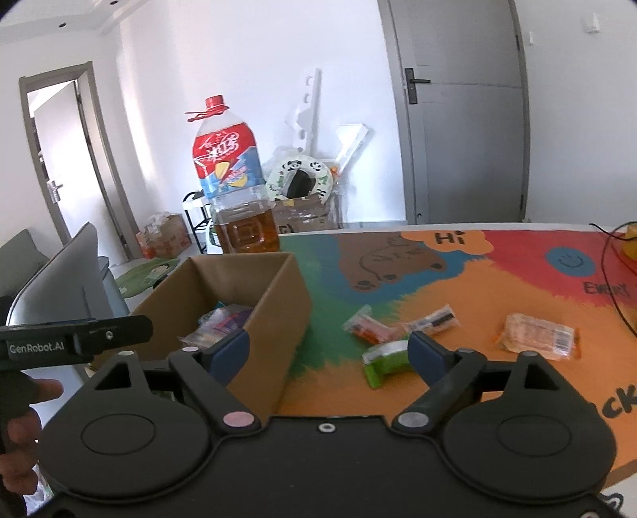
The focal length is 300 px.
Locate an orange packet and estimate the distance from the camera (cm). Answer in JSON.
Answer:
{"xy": [536, 337], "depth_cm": 24.4}

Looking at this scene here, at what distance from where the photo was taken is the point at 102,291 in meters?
0.551

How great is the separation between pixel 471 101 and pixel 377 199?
93.9 cm

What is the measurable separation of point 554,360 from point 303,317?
0.929 ft

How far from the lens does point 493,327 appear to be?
0.992 feet

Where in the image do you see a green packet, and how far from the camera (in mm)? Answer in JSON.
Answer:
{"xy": [384, 359], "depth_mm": 271}

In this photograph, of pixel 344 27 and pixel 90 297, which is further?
pixel 344 27

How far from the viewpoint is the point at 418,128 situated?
167.3 centimetres

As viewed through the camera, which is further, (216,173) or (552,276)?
(216,173)

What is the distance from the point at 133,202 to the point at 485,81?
3.043 m

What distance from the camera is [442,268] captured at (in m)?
0.421

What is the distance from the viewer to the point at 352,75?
1.582 m

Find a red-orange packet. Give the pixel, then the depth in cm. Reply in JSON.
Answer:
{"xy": [368, 329], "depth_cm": 31.7}

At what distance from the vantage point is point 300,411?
10.27 inches

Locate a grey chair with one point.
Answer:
(56,279)

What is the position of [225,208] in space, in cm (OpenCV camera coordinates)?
(-16.9, -9.0, 46.9)

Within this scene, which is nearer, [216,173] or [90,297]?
[216,173]

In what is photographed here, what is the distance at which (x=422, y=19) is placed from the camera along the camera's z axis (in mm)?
1271

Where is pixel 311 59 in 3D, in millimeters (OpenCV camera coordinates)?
(-95, -1285, 1568)

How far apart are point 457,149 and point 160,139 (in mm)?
2324

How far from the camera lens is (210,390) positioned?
6.6 centimetres

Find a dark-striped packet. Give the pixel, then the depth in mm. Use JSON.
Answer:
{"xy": [434, 319], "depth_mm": 308}
